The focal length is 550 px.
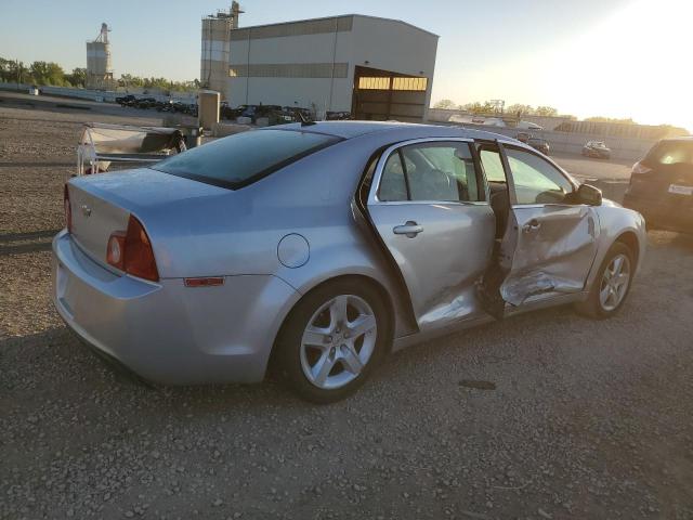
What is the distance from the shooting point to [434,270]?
3447 mm

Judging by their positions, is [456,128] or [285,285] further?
[456,128]

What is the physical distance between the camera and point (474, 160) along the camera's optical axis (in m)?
3.82

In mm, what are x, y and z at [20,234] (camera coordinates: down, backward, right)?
(-276, -5969, -3543)

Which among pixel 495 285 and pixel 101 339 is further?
pixel 495 285

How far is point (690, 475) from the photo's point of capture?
9.29ft

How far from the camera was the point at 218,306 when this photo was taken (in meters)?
2.61

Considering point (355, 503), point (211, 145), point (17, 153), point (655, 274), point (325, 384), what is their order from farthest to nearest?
1. point (17, 153)
2. point (655, 274)
3. point (211, 145)
4. point (325, 384)
5. point (355, 503)

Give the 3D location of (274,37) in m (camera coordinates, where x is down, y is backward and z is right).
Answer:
(-23.75, -58.69, -7.68)

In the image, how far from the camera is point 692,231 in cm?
769

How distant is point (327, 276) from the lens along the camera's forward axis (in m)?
2.86

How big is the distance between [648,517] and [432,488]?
3.20 feet

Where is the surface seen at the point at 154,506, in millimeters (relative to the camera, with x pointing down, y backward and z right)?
(1033, -2307, -806)

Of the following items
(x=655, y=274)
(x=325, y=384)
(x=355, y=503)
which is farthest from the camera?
(x=655, y=274)

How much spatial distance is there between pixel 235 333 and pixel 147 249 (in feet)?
1.88

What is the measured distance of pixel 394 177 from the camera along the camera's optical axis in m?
3.35

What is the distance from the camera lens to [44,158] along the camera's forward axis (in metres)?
12.0

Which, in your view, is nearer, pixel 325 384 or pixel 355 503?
pixel 355 503

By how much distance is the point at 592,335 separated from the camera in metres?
4.65

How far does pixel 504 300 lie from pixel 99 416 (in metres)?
2.66

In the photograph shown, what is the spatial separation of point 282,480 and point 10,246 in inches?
174

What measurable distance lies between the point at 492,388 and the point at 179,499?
208 centimetres

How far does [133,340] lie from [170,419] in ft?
2.02
